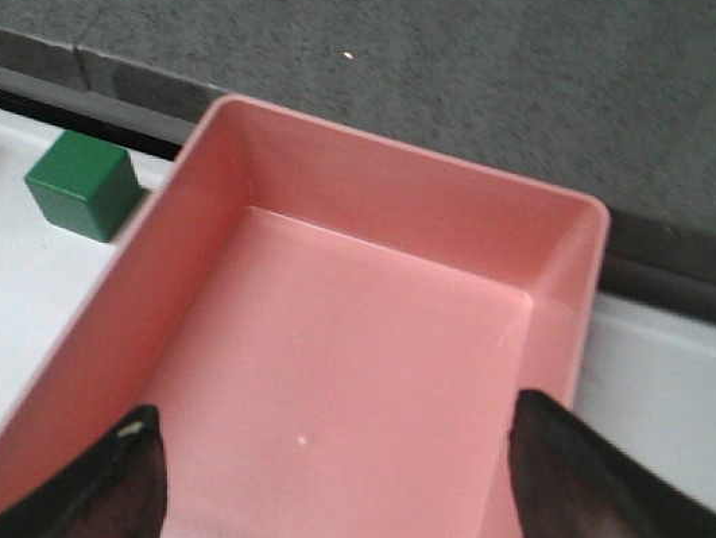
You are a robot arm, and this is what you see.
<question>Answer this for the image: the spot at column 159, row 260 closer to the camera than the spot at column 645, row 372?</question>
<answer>yes</answer>
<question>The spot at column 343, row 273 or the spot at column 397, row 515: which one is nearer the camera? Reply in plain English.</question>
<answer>That would be the spot at column 397, row 515.</answer>
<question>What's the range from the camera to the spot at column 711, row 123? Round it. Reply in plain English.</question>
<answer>Maybe 43 cm.</answer>
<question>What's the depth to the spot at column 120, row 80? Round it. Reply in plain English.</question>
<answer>Estimated at 43 cm.</answer>
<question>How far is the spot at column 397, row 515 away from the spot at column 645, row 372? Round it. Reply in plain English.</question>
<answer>I get 19 cm.</answer>
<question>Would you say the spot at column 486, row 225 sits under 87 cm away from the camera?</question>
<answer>yes</answer>
